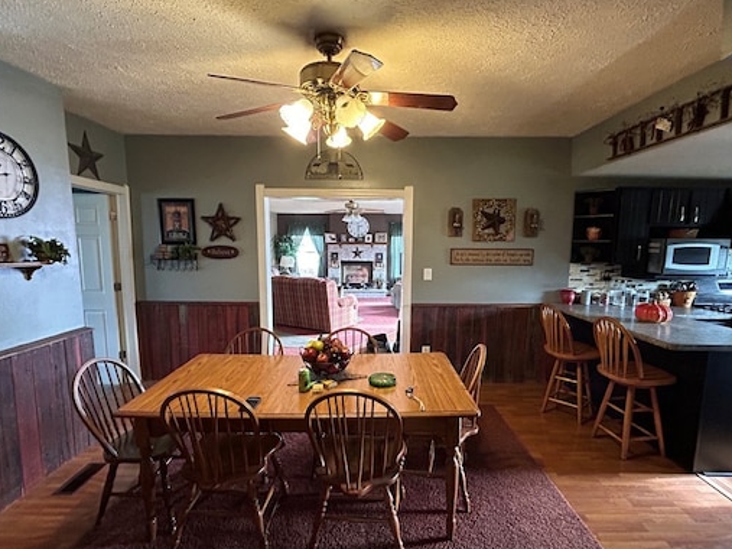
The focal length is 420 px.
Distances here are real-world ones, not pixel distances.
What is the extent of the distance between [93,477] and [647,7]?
3830mm

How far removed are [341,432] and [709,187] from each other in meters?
4.48

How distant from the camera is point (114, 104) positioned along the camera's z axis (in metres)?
3.18

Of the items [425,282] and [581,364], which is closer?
[581,364]

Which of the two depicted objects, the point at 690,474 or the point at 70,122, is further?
the point at 70,122

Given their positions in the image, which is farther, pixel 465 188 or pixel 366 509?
pixel 465 188

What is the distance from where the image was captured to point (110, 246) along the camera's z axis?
4002 millimetres

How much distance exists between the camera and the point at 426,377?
7.58 ft

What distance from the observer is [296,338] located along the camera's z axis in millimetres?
6330

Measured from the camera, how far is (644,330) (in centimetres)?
282

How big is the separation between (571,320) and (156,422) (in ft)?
11.6

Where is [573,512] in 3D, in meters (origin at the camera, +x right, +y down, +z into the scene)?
(1.12, 1.28, 2.20)

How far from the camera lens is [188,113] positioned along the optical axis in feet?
11.0

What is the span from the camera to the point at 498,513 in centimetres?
220

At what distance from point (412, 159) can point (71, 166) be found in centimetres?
284

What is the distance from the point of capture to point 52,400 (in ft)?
8.64

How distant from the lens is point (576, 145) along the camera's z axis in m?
3.95

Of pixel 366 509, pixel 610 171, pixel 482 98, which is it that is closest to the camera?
pixel 366 509

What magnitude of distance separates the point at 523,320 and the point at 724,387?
1798mm

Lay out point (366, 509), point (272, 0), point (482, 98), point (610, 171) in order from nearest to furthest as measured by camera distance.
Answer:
point (272, 0)
point (366, 509)
point (482, 98)
point (610, 171)

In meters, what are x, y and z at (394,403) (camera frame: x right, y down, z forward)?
(0.14, 0.61, 1.97)

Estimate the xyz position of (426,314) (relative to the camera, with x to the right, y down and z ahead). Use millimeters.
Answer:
(610, 402, 4200)

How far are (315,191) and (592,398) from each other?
123 inches
